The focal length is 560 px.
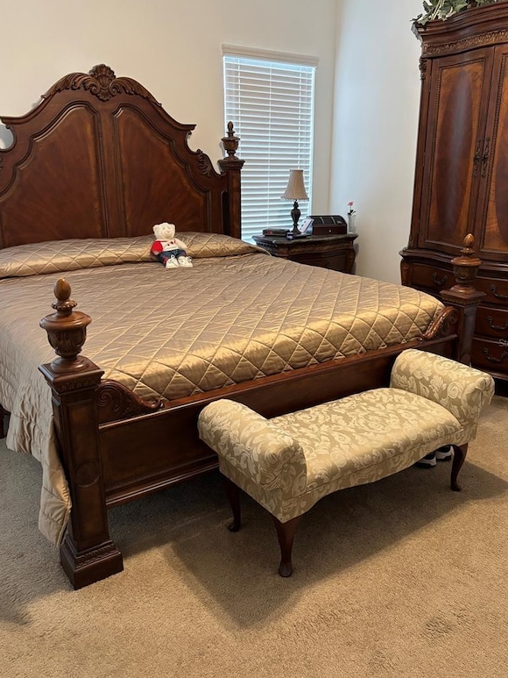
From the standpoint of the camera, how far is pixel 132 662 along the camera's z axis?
1.54 m

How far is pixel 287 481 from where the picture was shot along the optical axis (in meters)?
1.71

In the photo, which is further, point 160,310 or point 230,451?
point 160,310

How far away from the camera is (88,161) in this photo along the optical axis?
11.9 ft

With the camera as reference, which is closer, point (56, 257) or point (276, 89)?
point (56, 257)

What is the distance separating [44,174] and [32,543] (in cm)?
232

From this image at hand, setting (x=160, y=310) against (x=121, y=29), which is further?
(x=121, y=29)

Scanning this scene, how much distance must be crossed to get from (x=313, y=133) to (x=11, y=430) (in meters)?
3.70

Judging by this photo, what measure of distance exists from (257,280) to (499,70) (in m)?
1.80

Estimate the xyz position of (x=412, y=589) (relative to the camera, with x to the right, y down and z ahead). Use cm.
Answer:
(51, 81, 181)

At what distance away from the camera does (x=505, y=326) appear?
329cm

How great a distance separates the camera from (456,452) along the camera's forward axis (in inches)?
91.3

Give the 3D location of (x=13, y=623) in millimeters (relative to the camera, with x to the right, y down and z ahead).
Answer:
(-720, 850, 1698)

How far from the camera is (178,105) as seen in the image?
4015 mm

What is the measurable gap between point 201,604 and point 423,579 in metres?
0.74

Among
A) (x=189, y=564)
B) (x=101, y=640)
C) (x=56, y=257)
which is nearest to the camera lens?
(x=101, y=640)

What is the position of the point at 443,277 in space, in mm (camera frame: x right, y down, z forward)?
(1234, -399, 3658)

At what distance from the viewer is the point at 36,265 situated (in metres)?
3.10

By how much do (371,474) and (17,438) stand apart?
126cm

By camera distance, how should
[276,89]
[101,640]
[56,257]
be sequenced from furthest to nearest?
[276,89] → [56,257] → [101,640]

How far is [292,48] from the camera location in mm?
4463

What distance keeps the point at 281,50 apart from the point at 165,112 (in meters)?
1.19

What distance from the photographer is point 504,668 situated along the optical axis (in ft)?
5.01
